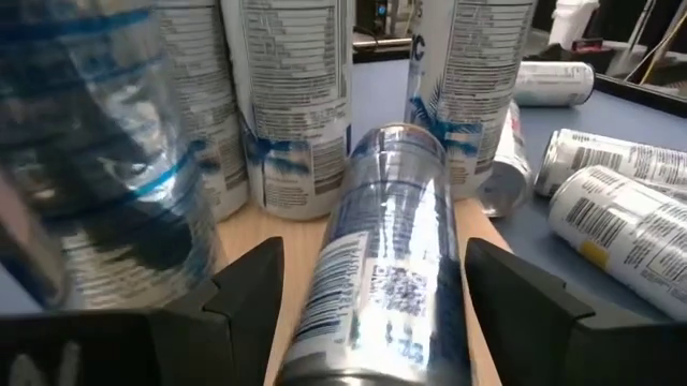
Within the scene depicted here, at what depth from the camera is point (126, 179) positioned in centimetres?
9.7

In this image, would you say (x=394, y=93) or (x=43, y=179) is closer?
(x=43, y=179)

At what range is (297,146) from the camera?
6.75 inches

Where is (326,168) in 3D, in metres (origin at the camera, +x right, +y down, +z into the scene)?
(-0.011, -0.013, 0.184)

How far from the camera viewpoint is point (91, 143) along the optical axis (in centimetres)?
8.8

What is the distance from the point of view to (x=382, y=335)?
0.260 feet

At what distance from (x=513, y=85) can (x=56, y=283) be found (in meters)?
0.211

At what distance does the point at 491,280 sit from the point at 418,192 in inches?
1.77

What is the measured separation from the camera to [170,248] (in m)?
0.115

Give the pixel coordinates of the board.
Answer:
(291,252)

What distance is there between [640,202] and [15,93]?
27.4 centimetres

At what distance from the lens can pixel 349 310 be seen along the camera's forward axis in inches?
3.39

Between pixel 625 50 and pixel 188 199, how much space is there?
3.789 metres

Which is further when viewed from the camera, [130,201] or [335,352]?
[130,201]

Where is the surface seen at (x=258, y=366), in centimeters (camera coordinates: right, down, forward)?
(-2.1, 4.0, 8.0)

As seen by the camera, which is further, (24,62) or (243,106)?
(243,106)

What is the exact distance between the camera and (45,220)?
0.298ft

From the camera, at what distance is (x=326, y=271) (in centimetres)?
10.2
